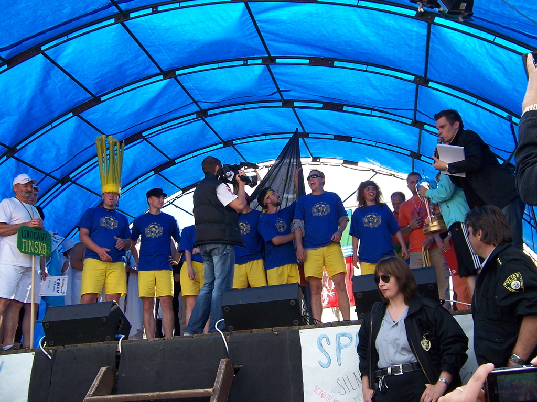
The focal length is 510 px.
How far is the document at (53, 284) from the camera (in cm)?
545.0
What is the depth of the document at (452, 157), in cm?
395.0
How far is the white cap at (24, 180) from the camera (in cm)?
543.0
